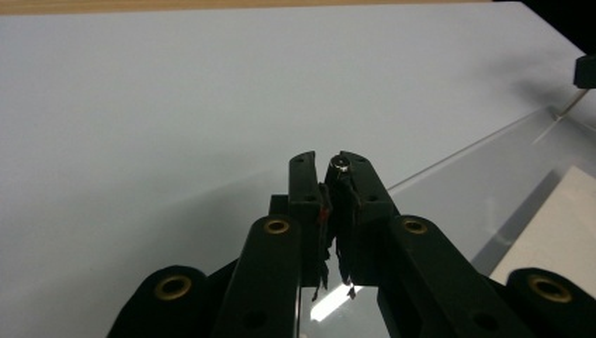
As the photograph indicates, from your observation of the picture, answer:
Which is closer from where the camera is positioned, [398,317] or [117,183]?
[398,317]

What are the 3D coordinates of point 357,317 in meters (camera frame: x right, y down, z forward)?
(0.026, 0.063, 0.130)

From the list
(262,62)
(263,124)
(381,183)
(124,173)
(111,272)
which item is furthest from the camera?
(262,62)

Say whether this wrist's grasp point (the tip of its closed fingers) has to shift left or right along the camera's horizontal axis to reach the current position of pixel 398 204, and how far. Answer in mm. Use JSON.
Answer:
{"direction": "right", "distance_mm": 47}

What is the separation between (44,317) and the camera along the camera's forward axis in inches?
3.89

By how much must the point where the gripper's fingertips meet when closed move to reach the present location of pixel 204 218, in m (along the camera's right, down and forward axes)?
(-0.051, 0.020, 0.022)

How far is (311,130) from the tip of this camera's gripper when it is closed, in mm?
75

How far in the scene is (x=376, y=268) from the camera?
8.1 cm

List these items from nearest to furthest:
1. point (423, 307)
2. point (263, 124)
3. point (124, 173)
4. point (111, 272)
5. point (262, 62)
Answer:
point (423, 307)
point (111, 272)
point (124, 173)
point (263, 124)
point (262, 62)

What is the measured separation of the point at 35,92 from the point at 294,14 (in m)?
0.183

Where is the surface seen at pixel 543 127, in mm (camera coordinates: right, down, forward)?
(225, -38, 278)

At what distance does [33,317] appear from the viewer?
0.098 meters

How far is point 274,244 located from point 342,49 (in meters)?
0.211

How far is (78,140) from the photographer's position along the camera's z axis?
5.30 inches

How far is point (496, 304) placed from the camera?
5.0 centimetres

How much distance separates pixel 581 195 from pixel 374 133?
0.180 metres

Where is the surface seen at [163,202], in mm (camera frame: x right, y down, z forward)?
(-58, 14, 132)

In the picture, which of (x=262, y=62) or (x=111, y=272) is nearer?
(x=111, y=272)

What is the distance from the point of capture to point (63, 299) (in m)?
0.103

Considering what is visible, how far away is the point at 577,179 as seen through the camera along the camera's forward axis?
0.247m

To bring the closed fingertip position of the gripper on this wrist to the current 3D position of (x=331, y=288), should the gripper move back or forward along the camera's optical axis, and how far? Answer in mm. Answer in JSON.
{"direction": "forward", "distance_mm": 21}

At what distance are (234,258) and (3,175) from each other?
95 millimetres

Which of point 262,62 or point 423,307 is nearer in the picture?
point 423,307

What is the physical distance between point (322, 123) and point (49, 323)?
0.153 metres

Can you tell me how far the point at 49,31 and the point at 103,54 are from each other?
2.9cm

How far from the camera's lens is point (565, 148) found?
0.884 feet

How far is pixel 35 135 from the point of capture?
130 mm
